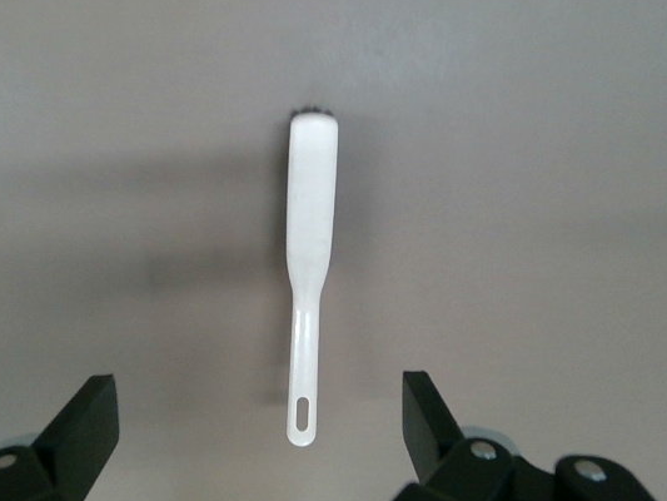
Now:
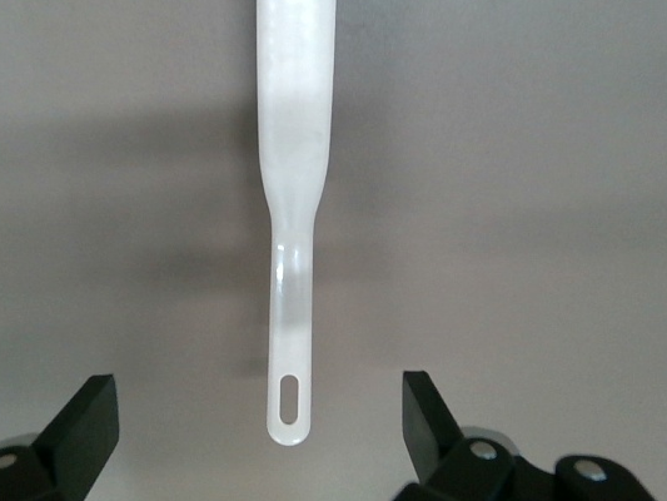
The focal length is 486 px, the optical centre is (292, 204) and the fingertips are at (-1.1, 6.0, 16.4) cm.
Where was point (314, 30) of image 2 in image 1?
[324, 182]
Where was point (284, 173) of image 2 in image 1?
[302, 264]
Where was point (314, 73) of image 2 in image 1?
[323, 207]
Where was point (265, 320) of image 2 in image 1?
[286, 361]
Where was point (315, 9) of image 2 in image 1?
[325, 171]
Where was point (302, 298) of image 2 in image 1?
[312, 346]
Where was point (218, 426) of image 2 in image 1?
[245, 441]
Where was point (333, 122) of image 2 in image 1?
[333, 227]
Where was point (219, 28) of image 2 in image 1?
[259, 162]
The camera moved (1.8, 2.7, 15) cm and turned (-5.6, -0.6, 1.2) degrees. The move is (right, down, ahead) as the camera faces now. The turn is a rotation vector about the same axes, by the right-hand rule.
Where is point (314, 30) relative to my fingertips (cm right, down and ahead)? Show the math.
Same point in image 1: (324, 182)
Lens distortion: small
Corrected for the turn = (324, 182) rotated by (5.6, 0.6, -1.2) degrees = (328, 133)
Shift in y = 133 - 30 = 103 px
Pixels from centre = 133 - 204 = -71 px
Depth = (focal length * move down - pixels from centre * move ahead) / shift = (486 * 2.7 - (-71) * 15) / 103 = (1312.2 - (-1065)) / 103 = 2377.2 / 103 = 23.1 cm
Right of the camera = (x - centre x) * depth / focal length = (314 - 292) * 23.1 / 486 = 1.0 cm
Down from the camera = (y - centre y) * depth / focal length = (30 - 204) * 23.1 / 486 = -8.3 cm
Offset = (right, down, depth) - fingertips = (1.0, -8.3, 23.1) - (-1.1, 6.0, 16.4) = (2.1, -14.3, 6.7) cm
If I closed now, would that point be between the fingertips? no
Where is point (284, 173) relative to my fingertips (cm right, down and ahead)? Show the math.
Same point in image 1: (302, 264)
Lens distortion: small
Corrected for the turn = (302, 264) rotated by (5.6, 0.6, -1.2) degrees = (308, 216)
Shift in y = 216 - 173 = 43 px
Pixels from centre = 216 - 204 = 12 px
Depth = (focal length * move down - pixels from centre * move ahead) / shift = (486 * 2.7 - 12 * 15) / 43 = (1312.2 - 180) / 43 = 1132.2 / 43 = 26.3 cm
Right of the camera = (x - centre x) * depth / focal length = (284 - 292) * 26.3 / 486 = -0.4 cm
Down from the camera = (y - centre y) * depth / focal length = (173 - 204) * 26.3 / 486 = -1.7 cm
Offset = (right, down, depth) - fingertips = (-0.4, -1.7, 26.3) - (-1.1, 6.0, 16.4) = (0.7, -7.7, 9.9) cm
If I closed now, would that point be between the fingertips? no
